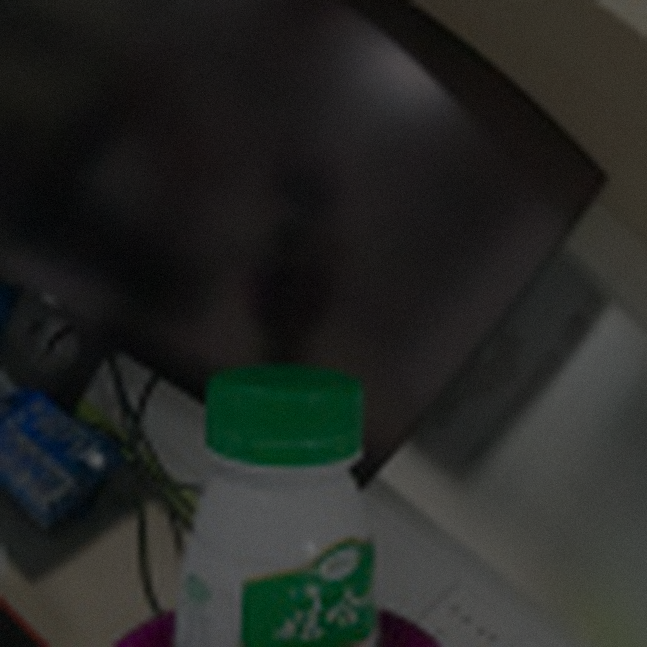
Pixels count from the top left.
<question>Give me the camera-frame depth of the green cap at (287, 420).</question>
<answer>Around 0.098 metres.</answer>
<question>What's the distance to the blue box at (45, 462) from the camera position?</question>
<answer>Around 0.357 metres.</answer>
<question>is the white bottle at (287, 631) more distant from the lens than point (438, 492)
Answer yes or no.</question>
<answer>No.</answer>
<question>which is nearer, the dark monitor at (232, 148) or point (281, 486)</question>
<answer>Point (281, 486).</answer>
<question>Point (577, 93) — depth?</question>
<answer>Around 0.273 metres.</answer>
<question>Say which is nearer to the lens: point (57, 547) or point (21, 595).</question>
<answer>Point (21, 595).</answer>
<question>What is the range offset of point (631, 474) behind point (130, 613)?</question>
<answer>Around 0.075 metres.</answer>
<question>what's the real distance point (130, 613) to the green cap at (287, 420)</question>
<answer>Around 0.338 metres.</answer>
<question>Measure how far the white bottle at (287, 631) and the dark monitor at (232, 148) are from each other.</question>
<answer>Around 0.302 metres.</answer>
